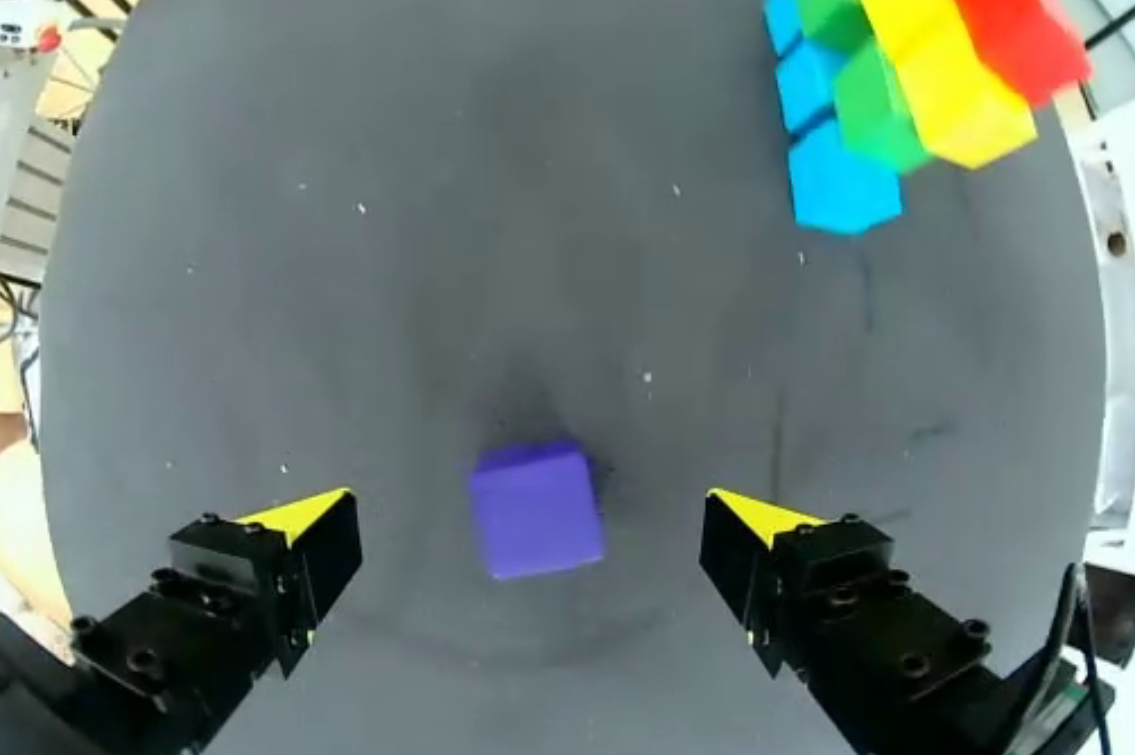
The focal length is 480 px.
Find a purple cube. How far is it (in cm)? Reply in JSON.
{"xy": [530, 493], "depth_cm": 11.2}
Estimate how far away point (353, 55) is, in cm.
15.5
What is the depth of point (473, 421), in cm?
14.3
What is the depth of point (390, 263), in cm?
14.7
